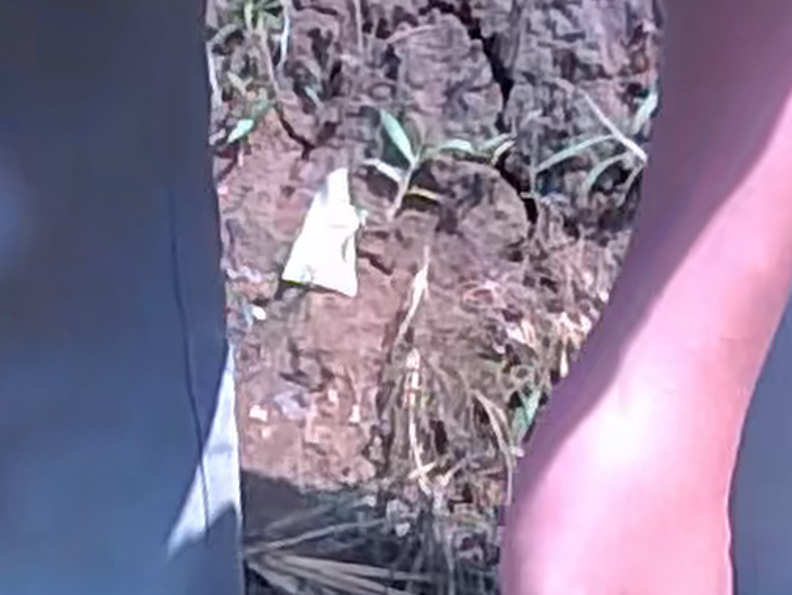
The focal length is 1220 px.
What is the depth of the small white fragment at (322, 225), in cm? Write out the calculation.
Opposite edges: (346, 167), (318, 290)
Real span ≈ 10.6 cm
Apparent span = sqrt((346 - 318)^2 + (290 - 167)^2) = 126 px
Distance = focal length * real span / apparent span = 1220 * 10.6 / 126 = 102.6 cm
